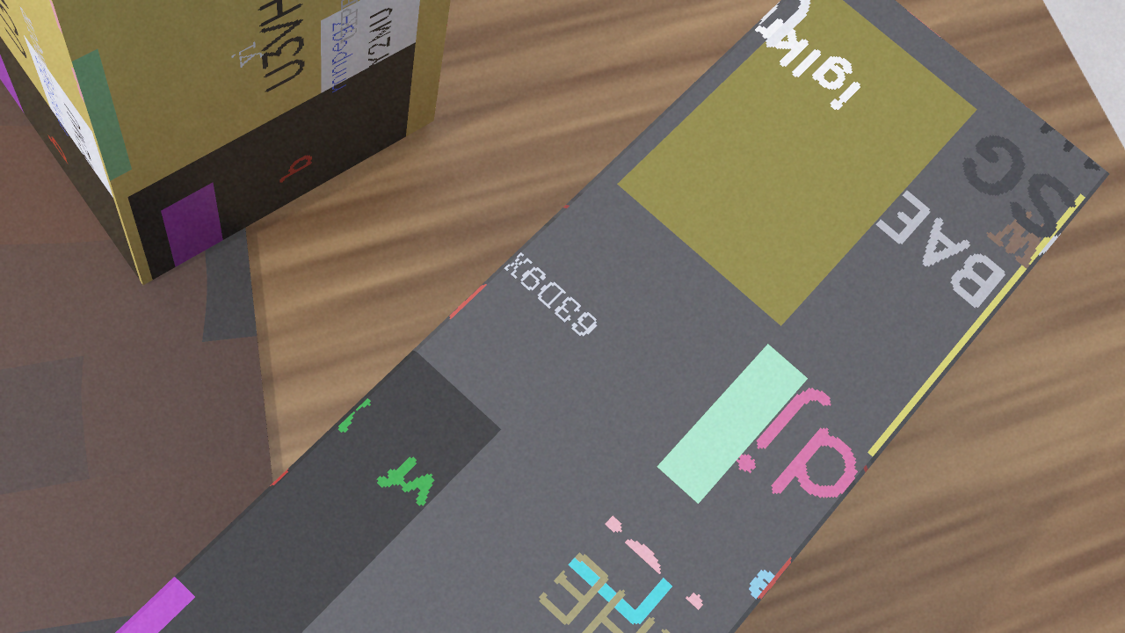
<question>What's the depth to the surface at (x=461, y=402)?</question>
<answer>21.4 centimeters</answer>
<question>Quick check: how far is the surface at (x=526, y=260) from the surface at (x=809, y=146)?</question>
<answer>5.7 centimeters</answer>
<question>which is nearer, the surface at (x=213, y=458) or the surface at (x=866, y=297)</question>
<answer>The surface at (x=866, y=297)</answer>
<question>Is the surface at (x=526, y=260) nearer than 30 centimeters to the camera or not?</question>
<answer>Yes</answer>
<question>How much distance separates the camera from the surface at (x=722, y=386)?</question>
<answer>22.3 centimeters</answer>
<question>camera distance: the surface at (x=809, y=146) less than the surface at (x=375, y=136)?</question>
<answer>Yes</answer>
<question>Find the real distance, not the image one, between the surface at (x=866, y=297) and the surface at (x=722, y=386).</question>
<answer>3.2 centimeters</answer>
